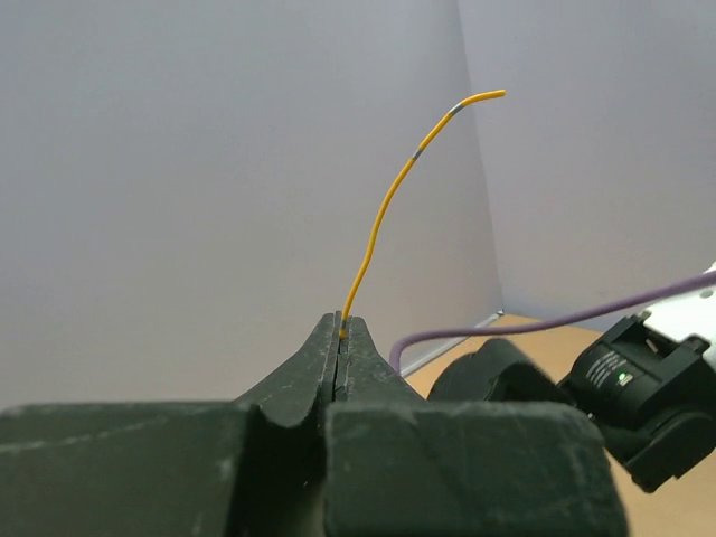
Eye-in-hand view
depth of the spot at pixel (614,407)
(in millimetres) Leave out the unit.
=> 262
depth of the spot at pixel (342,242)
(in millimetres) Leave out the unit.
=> 830
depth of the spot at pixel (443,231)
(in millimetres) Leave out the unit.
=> 987
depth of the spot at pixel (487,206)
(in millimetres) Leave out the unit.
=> 1063
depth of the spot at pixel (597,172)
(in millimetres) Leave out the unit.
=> 845
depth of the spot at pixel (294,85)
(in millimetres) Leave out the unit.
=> 727
